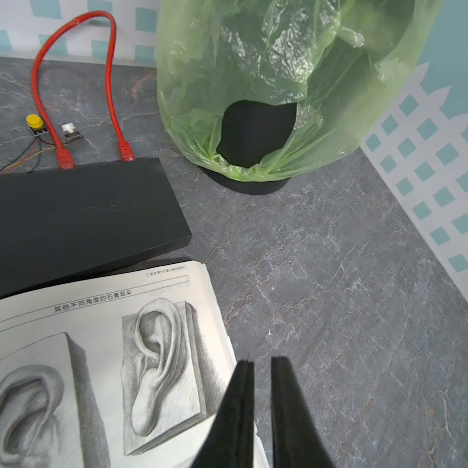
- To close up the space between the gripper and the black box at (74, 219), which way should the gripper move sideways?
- Left
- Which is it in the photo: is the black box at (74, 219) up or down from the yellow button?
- Down
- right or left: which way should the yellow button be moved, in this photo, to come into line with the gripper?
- Right
